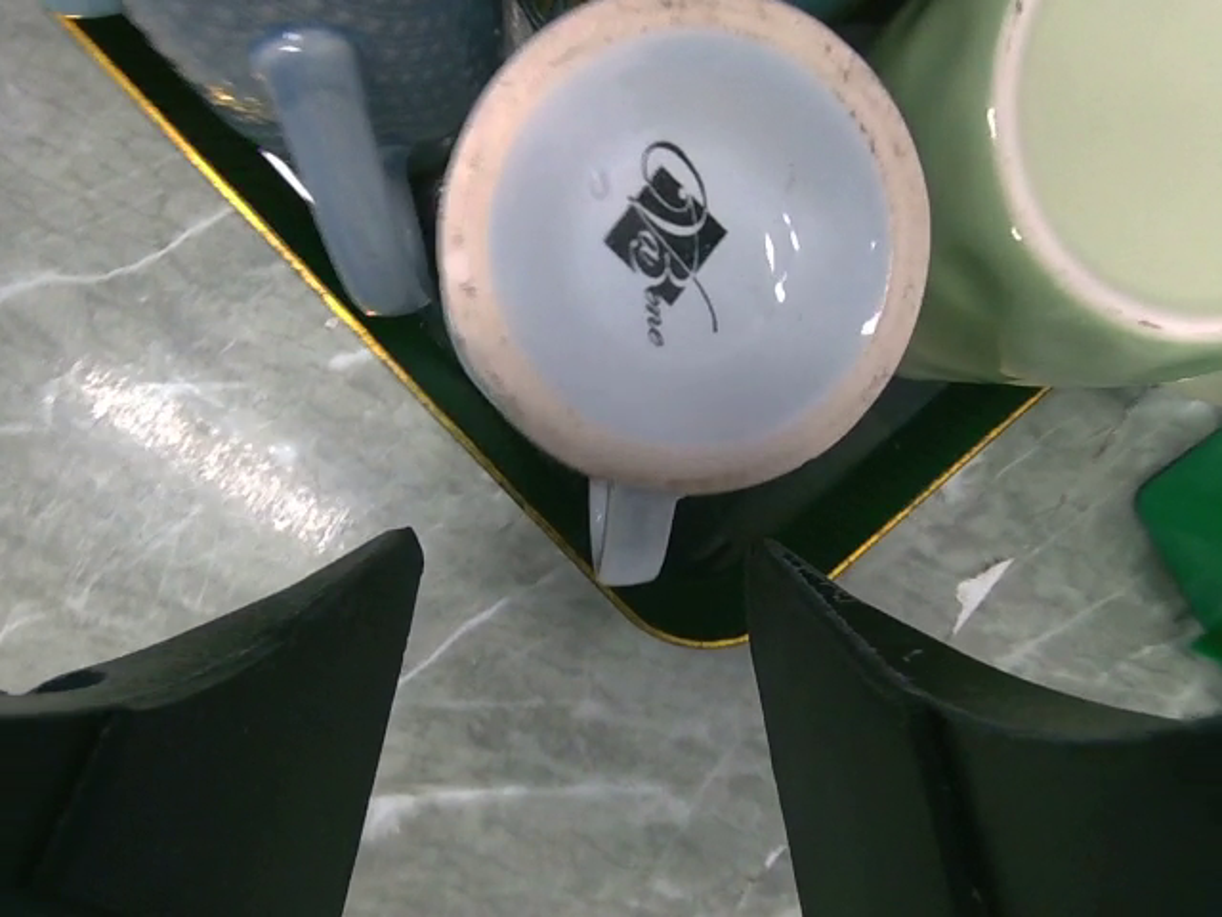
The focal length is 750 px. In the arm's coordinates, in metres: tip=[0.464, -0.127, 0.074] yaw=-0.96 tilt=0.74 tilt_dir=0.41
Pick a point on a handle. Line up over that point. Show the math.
Handle: pixel (308, 67)
Spot straight below the gripper: (558, 510)
Gap right in the picture ≈ -0.042 m
Gap up in the picture ≈ 0.081 m
Picture right, in the arm's axes = (cos(yaw), sin(yaw)) = (cos(-0.96), sin(-0.96)) = (0.574, -0.819)
Picture up, in the arm's axes = (-sin(yaw), cos(yaw)) = (0.819, 0.574)
Move = gap right × picture right + gap up × picture up = -0.042 × (0.574, -0.819) + 0.081 × (0.819, 0.574) = (0.042, 0.081) m
Target = tip + move = (0.464, -0.127) + (0.042, 0.081) = (0.506, -0.046) m
Length of the move = √(0.042² + 0.081²) = 0.091 m
Already lined up (within 0.02 m)? 0.091 ≥ 0.02, so no
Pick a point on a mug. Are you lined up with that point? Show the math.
Mug: pixel (680, 297)
Spot straight below the gripper: (558, 510)
Gap right in the picture ≈ 0.009 m
Gap up in the picture ≈ 0.048 m
Picture right, in the arm's axes = (cos(yaw), sin(yaw)) = (cos(-0.96), sin(-0.96)) = (0.574, -0.819)
Picture up, in the arm's axes = (-sin(yaw), cos(yaw)) = (0.819, 0.574)
Move = gap right × picture right + gap up × picture up = 0.009 × (0.574, -0.819) + 0.048 × (0.819, 0.574) = (0.044, 0.020) m
Target = tip + move = (0.464, -0.127) + (0.044, 0.020) = (0.508, -0.107) m
Length of the move = √(0.044² + 0.020²) = 0.048 m
Lined up (within 0.02 m)? 0.048 ≥ 0.02, so no
